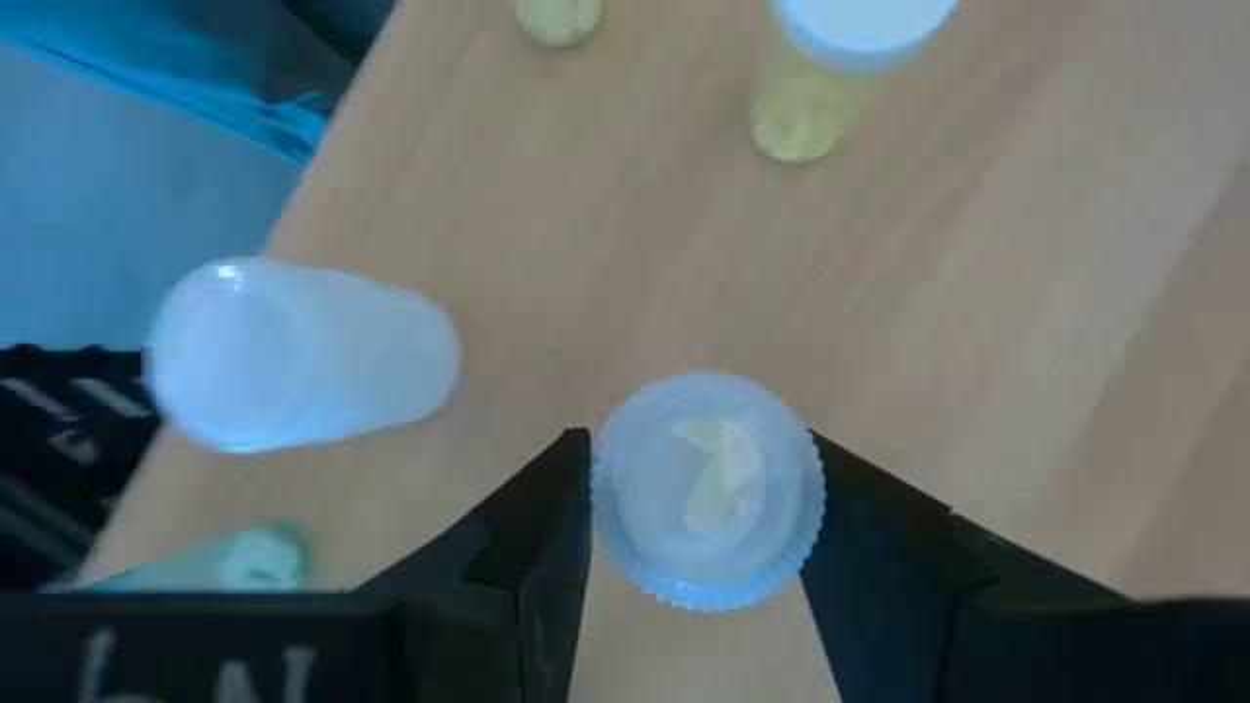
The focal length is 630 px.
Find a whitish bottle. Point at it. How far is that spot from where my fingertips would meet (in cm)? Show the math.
Where the fingertips would meet: at (683, 451), depth ≈ 10.9 cm
Whitish bottle: at (303, 362), depth ≈ 10.0 cm
Forward = object depth − fingertip depth = 10.0 − 10.9 = -0.9 cm
Right of the fingertips ≈ -6.2 cm
Down from the fingertips ≈ -1.6 cm
Total distance = √(forward² + right² + down²) = √((-0.9)² + (-6.2)² + (-1.6)²) = 6.5 cm
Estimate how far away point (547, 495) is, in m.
0.08
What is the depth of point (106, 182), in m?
1.20
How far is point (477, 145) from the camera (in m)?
0.16
